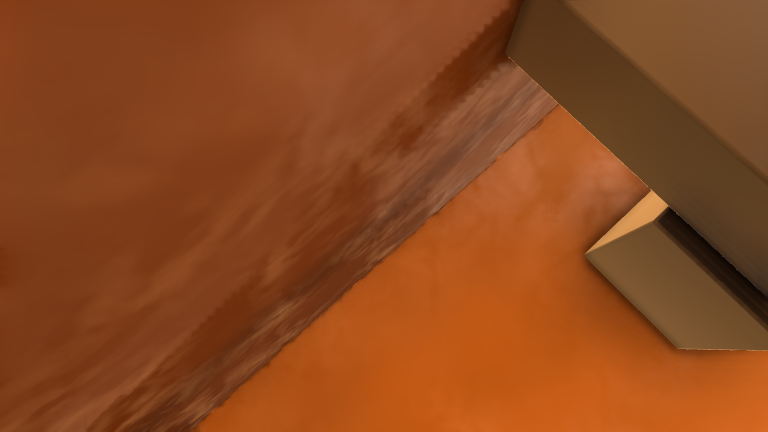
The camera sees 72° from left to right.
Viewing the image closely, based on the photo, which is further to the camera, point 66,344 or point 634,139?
point 634,139

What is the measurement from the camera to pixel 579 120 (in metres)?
0.26

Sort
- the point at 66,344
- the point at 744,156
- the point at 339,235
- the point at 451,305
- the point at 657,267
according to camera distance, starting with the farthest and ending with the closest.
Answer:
the point at 451,305 > the point at 339,235 > the point at 657,267 > the point at 744,156 > the point at 66,344

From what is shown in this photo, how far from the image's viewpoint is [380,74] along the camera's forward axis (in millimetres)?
180

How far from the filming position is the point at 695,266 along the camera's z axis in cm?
24.4

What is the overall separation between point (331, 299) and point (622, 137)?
1.005ft

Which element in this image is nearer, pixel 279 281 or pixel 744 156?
pixel 744 156

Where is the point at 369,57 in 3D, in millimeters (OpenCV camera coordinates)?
(-5, -50, 165)

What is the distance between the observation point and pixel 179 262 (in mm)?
182

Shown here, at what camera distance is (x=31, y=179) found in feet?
0.34

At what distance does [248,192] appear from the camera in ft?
0.58

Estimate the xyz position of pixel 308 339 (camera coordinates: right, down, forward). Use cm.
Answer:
(-4.8, 7.8, 33.5)

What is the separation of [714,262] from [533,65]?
0.12m

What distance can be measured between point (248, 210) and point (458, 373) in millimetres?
194

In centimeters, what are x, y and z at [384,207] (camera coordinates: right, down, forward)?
(0.0, -0.6, 34.2)

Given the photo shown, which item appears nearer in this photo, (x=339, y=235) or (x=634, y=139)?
(x=634, y=139)

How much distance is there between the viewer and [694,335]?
11.58 inches

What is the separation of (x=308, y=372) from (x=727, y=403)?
25.5cm

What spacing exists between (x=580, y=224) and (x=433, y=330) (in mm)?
119

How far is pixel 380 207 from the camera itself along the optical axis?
0.33 metres

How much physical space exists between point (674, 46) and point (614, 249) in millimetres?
131

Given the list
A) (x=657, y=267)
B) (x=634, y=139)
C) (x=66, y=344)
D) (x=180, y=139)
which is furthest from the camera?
(x=657, y=267)

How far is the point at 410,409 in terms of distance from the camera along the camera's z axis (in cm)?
32.3
